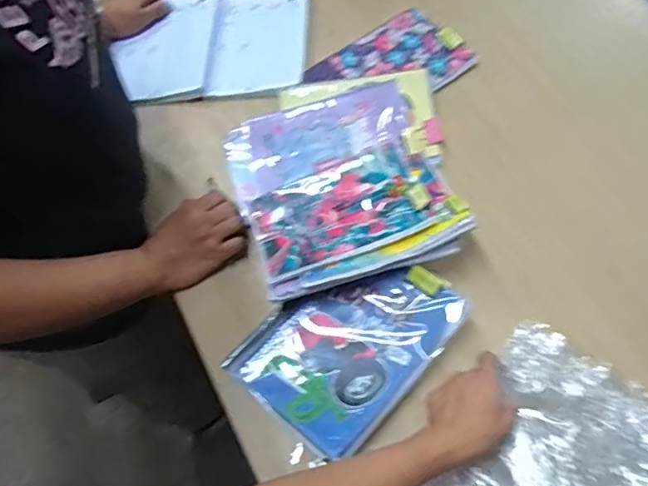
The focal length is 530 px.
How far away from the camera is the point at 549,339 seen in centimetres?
54.1

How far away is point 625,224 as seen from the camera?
0.763 meters

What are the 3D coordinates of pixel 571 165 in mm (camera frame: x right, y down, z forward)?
(380, -119, 781)

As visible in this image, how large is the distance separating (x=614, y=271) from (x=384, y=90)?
44.5 centimetres

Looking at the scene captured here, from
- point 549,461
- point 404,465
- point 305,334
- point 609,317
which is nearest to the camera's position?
point 404,465

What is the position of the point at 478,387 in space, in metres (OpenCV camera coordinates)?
(0.152, 0.141, 0.489)

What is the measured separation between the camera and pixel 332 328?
0.587 m

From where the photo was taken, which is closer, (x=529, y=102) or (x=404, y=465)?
(x=404, y=465)

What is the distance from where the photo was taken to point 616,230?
30.21 inches

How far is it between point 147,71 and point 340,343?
58.7 centimetres

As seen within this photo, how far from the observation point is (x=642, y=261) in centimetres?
75.4

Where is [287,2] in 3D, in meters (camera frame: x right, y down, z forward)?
(-0.056, -0.402, 0.949)

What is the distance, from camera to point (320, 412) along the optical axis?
534mm

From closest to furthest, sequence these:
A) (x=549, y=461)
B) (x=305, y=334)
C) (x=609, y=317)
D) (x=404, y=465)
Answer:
(x=404, y=465), (x=549, y=461), (x=305, y=334), (x=609, y=317)

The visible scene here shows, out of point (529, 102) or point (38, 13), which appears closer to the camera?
point (38, 13)

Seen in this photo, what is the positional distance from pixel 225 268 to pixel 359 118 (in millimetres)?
274

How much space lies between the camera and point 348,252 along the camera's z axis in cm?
59.8

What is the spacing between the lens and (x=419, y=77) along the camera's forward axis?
2.601 ft

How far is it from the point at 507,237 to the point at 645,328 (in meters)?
0.255

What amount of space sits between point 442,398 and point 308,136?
41.6 centimetres

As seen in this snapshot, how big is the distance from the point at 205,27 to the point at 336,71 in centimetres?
25.6

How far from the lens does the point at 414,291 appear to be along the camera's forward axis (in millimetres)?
583

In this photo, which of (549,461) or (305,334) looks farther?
(305,334)
